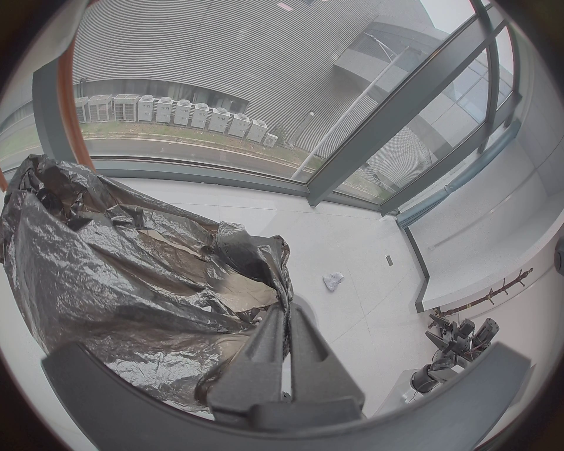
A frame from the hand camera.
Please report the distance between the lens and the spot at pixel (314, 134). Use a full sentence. The range from the camera to the spot at pixel (314, 134) is 67.6 centimeters.
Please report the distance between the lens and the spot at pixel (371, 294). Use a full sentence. The range from the camera to the spot at pixel (371, 294) is 94.6 centimeters.
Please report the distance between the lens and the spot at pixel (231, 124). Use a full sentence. The range from the camera to the spot at pixel (231, 124) is 51.9 centimeters.
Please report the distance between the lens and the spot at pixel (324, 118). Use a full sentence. The range from the camera to the spot at pixel (324, 118) is 62.7 centimeters.
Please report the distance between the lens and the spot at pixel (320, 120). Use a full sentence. The range from the camera to the spot at pixel (320, 120) is 62.5 centimeters.
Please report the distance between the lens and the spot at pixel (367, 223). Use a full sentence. The range from the camera to the spot at pixel (367, 223) is 149.7 centimeters.
